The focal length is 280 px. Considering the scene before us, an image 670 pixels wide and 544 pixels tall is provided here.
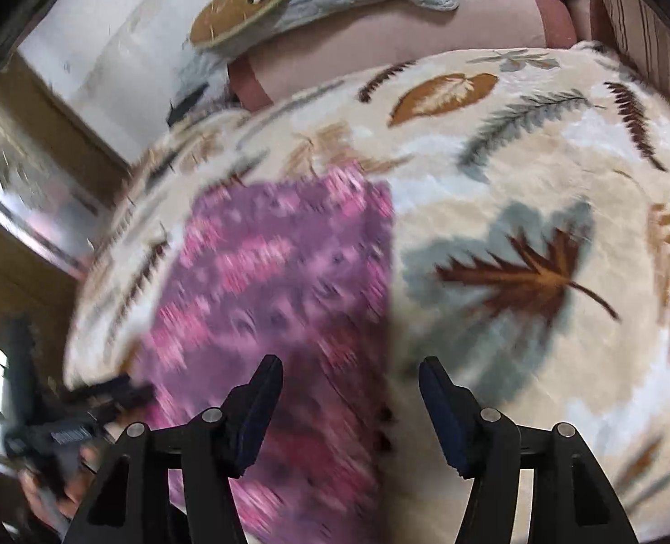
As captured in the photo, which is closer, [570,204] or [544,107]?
[570,204]

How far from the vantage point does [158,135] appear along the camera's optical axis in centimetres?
96.3

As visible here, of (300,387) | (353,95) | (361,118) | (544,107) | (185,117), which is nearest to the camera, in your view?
(300,387)

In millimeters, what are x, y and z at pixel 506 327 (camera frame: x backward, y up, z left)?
(-135, -31, -97)

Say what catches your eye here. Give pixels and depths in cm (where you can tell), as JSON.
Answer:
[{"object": "blanket", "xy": [525, 203], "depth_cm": 16.5}, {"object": "cloth", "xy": [276, 294], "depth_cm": 17.4}, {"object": "patterned pillow", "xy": [298, 4]}]

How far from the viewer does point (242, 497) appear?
120 mm

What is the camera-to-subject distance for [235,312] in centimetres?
17.7

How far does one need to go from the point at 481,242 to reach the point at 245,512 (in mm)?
230

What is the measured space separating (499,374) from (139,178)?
3.034 ft

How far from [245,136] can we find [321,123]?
0.190 m

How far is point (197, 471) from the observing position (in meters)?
0.049

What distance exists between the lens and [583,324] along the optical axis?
109mm

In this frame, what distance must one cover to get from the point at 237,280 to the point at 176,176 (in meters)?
0.476

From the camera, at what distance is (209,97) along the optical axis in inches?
23.94

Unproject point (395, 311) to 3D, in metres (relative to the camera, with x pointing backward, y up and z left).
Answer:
(-0.172, -0.025, -0.038)

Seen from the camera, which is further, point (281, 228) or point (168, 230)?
point (168, 230)

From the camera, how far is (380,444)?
134 mm

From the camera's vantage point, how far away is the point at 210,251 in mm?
232
